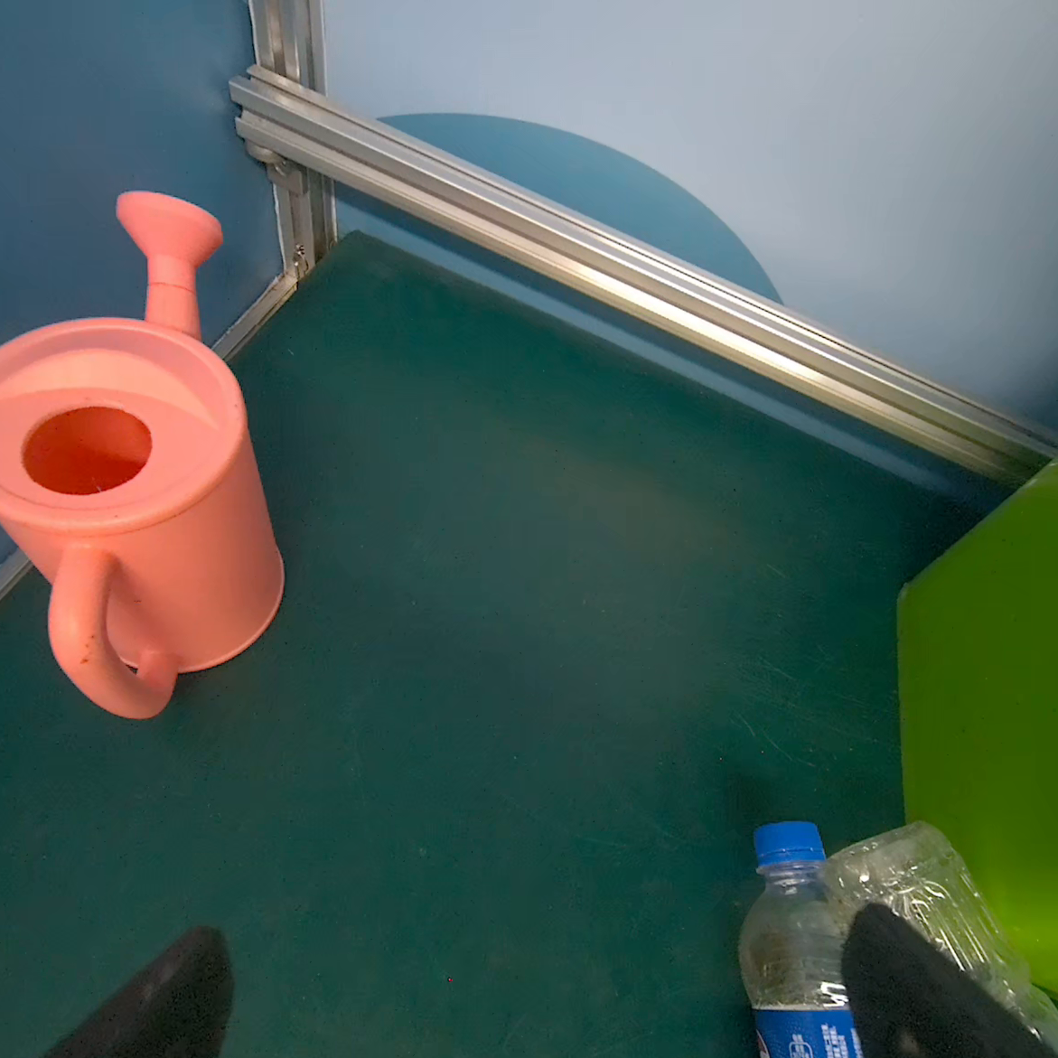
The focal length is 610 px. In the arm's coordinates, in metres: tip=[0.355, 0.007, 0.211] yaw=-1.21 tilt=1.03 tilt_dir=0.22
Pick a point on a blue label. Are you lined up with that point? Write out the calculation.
Blue label: at (807, 1041)
Spot straight below the gripper: (418, 966)
Offset right in the image: about 0.151 m
Offset up in the image: about -0.026 m
Image right, in the arm's axes = (cos(yaw), sin(yaw)) = (cos(-1.21), sin(-1.21)) = (0.353, -0.936)
Image up, in the arm's axes = (-sin(yaw), cos(yaw)) = (0.936, 0.353)
Move = offset right * image right + offset up * image up = 0.151 * (0.353, -0.936) + (-0.026) * (0.936, 0.353) = (0.029, -0.151) m
Target = tip + move = (0.355, 0.007) + (0.029, -0.151) = (0.384, -0.144) m
Length of the move = sqrt(0.029^2 + (-0.151)^2) = 0.154 m
Lined up (within 0.02 m)? 0.154 >= 0.02, so no
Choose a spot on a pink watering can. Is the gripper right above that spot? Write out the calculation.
Pink watering can: at (97, 438)
Spot straight below the gripper: (418, 966)
Offset right in the image: about -0.140 m
Offset up in the image: about 0.158 m
Image right, in the arm's axes = (cos(yaw), sin(yaw)) = (cos(-1.21), sin(-1.21)) = (0.353, -0.936)
Image up, in the arm's axes = (-sin(yaw), cos(yaw)) = (0.936, 0.353)
Move = offset right * image right + offset up * image up = -0.140 * (0.353, -0.936) + 0.158 * (0.936, 0.353) = (0.098, 0.187) m
Target = tip + move = (0.355, 0.007) + (0.098, 0.187) = (0.453, 0.194) m
Length of the move = sqrt(0.098^2 + 0.187^2) = 0.211 m
Lined up (within 0.02 m)? 0.211 >= 0.02, so no
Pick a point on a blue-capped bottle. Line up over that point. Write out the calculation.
Blue-capped bottle: at (795, 928)
Spot straight below the gripper: (418, 966)
Offset right in the image: about 0.157 m
Offset up in the image: about 0.011 m
Image right, in the arm's axes = (cos(yaw), sin(yaw)) = (cos(-1.21), sin(-1.21)) = (0.353, -0.936)
Image up, in the arm's axes = (-sin(yaw), cos(yaw)) = (0.936, 0.353)
Move = offset right * image right + offset up * image up = 0.157 * (0.353, -0.936) + 0.011 * (0.936, 0.353) = (0.066, -0.143) m
Target = tip + move = (0.355, 0.007) + (0.066, -0.143) = (0.421, -0.136) m
Length of the move = sqrt(0.066^2 + (-0.143)^2) = 0.157 m
Already lined up (within 0.02 m)? 0.157 >= 0.02, so no
